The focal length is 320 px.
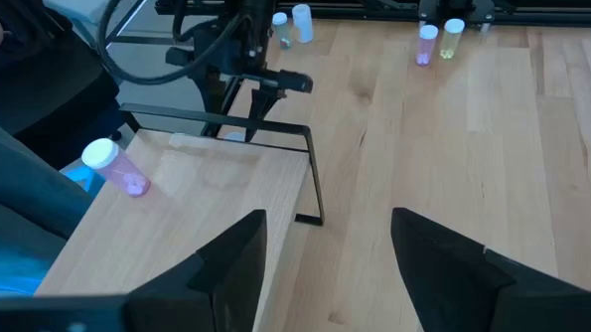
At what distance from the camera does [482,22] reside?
54.2cm

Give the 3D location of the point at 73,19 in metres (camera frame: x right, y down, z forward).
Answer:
(-0.681, -0.449, 0.979)

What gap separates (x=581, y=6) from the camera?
540mm

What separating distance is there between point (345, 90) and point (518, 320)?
1.675 feet

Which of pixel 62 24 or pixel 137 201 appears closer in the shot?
pixel 137 201

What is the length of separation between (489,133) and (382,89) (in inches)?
6.83

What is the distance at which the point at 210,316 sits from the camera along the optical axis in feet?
0.185

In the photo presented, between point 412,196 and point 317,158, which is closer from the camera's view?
point 412,196

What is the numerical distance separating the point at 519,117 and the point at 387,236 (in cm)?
27.1

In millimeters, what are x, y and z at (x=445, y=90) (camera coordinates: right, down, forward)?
(240, -120, 501)

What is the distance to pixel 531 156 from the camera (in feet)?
1.367

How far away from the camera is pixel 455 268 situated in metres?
0.070

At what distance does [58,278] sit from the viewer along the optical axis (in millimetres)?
275

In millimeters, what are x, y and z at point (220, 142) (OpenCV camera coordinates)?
(-77, -24, 329)

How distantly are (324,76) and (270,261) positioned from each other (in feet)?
1.302

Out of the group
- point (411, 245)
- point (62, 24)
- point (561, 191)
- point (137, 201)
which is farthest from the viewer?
point (62, 24)

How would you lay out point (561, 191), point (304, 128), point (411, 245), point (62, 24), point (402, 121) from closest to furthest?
point (411, 245), point (304, 128), point (561, 191), point (402, 121), point (62, 24)

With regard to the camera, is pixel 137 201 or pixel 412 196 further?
pixel 412 196

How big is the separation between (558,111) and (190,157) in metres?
0.507

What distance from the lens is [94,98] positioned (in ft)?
3.297

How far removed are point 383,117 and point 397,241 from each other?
1.367 feet

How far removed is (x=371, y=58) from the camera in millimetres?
568

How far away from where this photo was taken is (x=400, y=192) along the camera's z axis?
1.388ft
